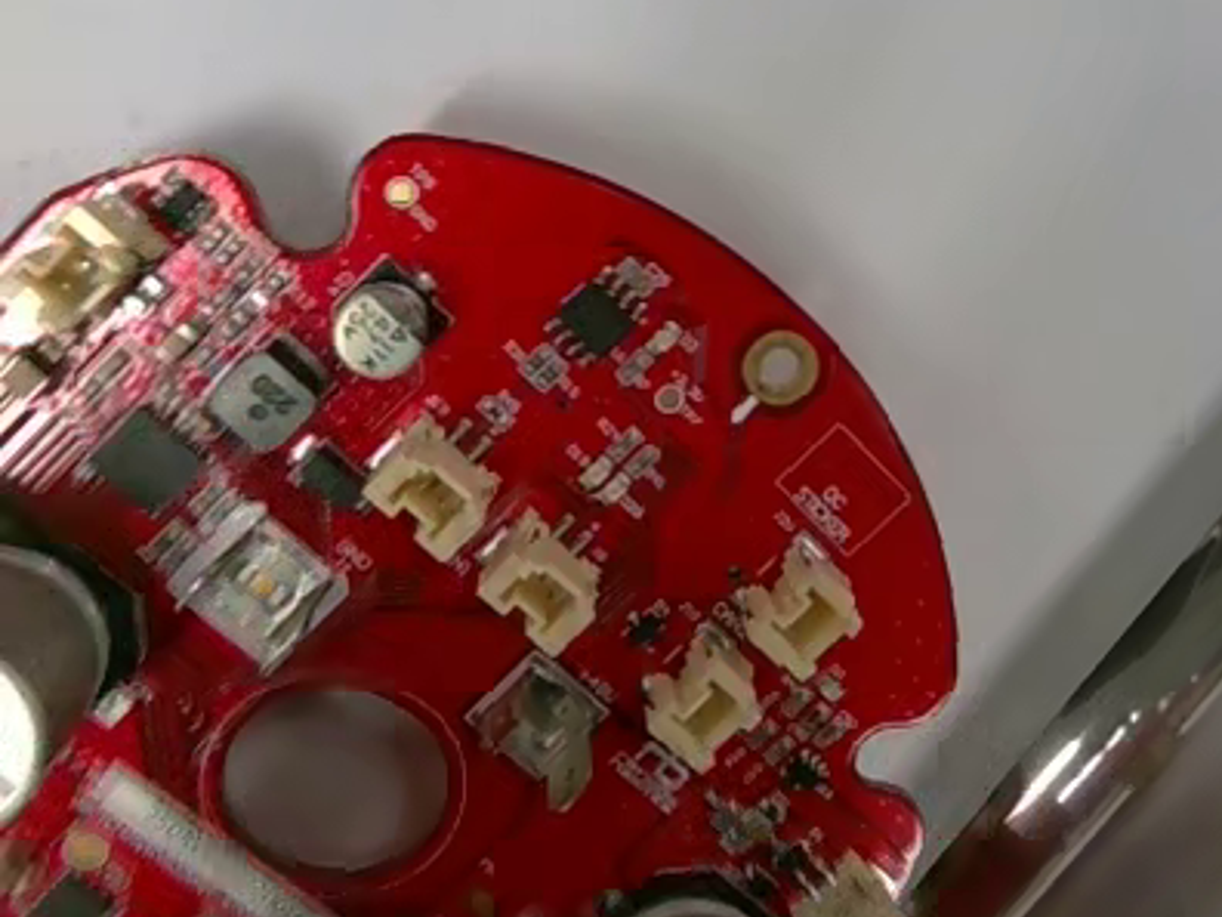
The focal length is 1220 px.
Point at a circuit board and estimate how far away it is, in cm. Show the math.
Location: (624, 551)
Edges: (140, 632), (951, 632)
Size in pixels = 951 − 140 = 811 px
Actual size ≈ 6.7 cm
Depth = focal length × actual size ÷ size in pixels = 1220 × 6.7 ÷ 811 = 10.1 cm
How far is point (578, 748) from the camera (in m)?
0.105
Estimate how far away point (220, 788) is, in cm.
10.3
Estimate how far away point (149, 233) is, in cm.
8.4
